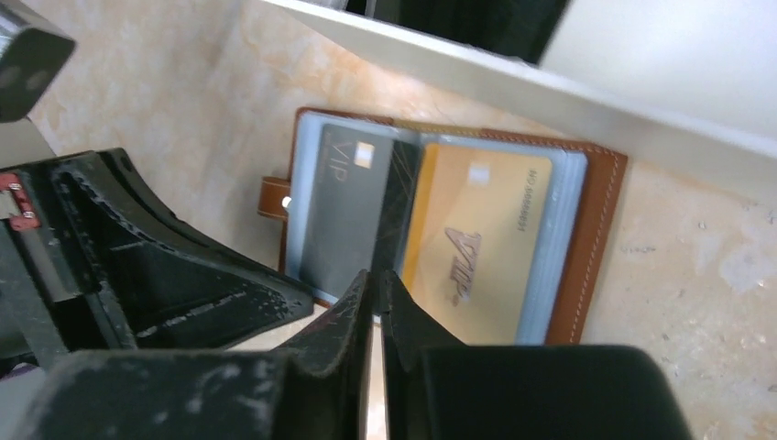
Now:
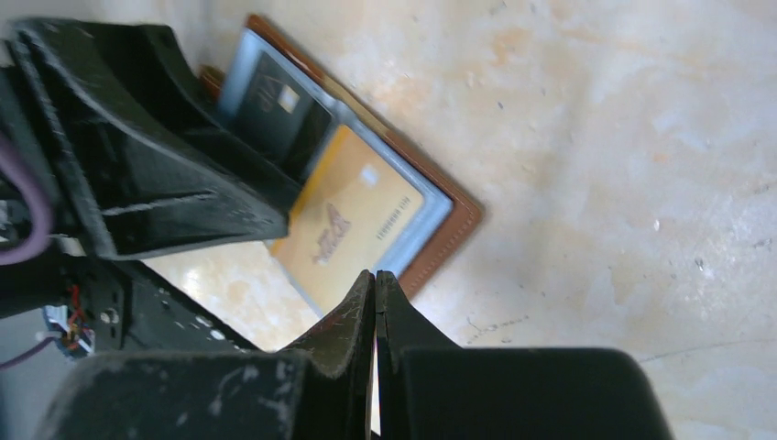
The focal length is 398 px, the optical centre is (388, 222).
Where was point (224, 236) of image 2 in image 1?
moved
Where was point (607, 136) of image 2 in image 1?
out of view
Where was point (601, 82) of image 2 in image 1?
out of view
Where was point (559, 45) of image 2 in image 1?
out of view
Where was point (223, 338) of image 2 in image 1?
out of view
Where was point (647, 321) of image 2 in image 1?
out of view
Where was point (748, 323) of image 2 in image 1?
out of view
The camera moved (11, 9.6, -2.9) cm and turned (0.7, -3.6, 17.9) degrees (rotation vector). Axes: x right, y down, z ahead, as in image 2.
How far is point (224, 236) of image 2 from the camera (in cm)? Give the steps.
Match in image 1: it moved, so can't triangulate
Depth ≈ 18.5 cm
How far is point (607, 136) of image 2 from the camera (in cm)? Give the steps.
Match in image 1: out of view, so can't triangulate
Depth ≈ 14.3 cm
